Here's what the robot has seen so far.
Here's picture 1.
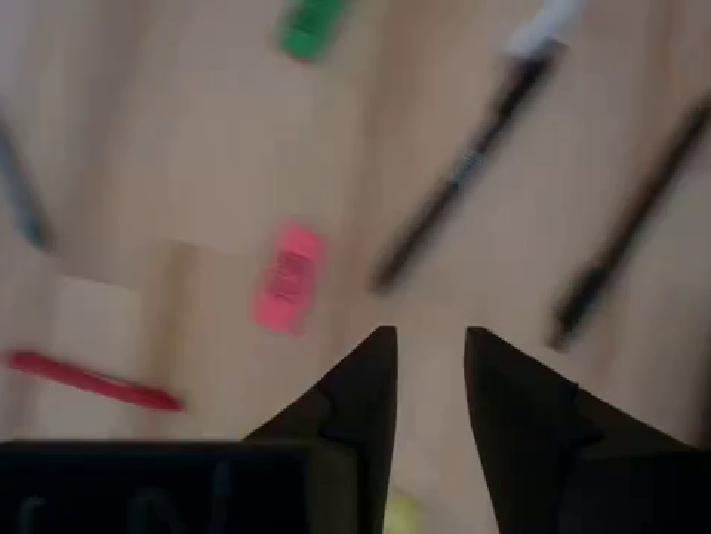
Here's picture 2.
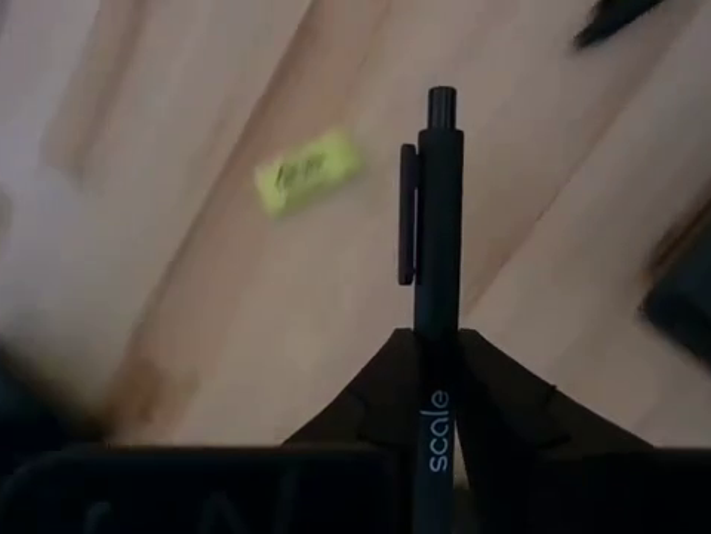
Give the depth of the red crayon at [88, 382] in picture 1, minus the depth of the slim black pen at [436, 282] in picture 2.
13 centimeters
